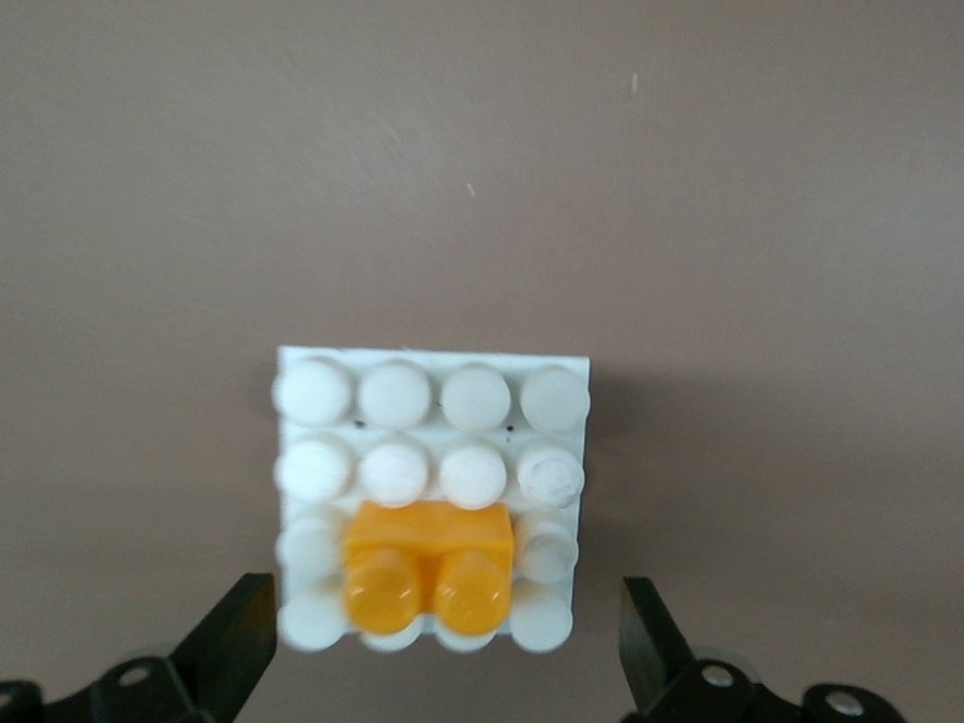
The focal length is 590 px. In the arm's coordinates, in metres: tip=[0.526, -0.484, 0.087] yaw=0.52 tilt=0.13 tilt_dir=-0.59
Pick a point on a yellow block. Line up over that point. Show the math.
Yellow block: pixel (430, 561)
Going straight down, the gripper lands at: (450, 489)
Gap right in the picture ≈ -0.008 m
Gap up in the picture ≈ -0.018 m
Picture right, in the arm's axes = (cos(yaw), sin(yaw)) = (cos(0.52), sin(0.52)) = (0.868, 0.497)
Picture up, in the arm's axes = (-sin(yaw), cos(yaw)) = (-0.497, 0.868)
Move = gap right × picture right + gap up × picture up = -0.008 × (0.868, 0.497) + (-0.018) × (-0.497, 0.868) = (0.002, -0.020) m
Target = tip + move = (0.526, -0.484) + (0.002, -0.020) = (0.528, -0.504) m
Distance to move = √(0.002² + (-0.020)²) = 0.02010 m
Lined up before moving (within 0.02 m)? 0.02010 ≥ 0.02, so no
